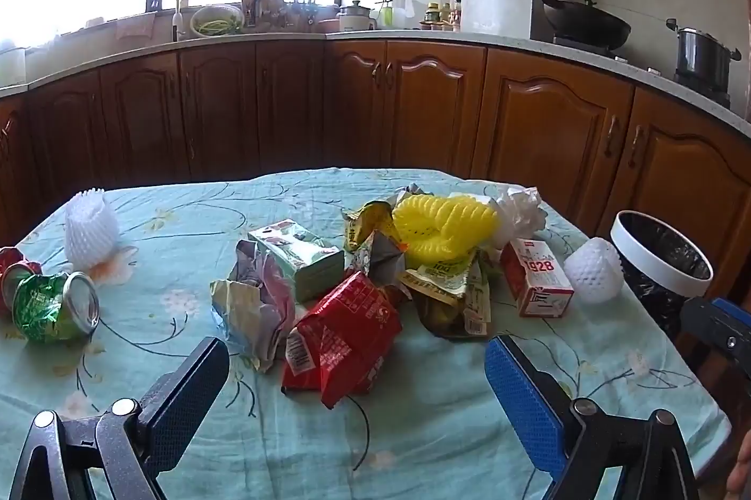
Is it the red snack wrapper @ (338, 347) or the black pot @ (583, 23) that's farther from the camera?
the black pot
